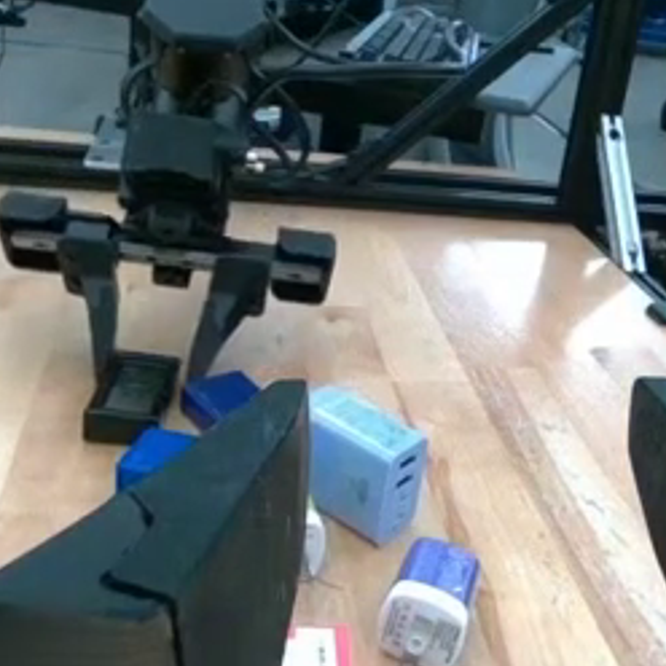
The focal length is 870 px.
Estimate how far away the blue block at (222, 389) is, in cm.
42.3
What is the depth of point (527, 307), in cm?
61.3
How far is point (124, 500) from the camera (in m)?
0.074
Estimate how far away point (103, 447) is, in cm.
39.8
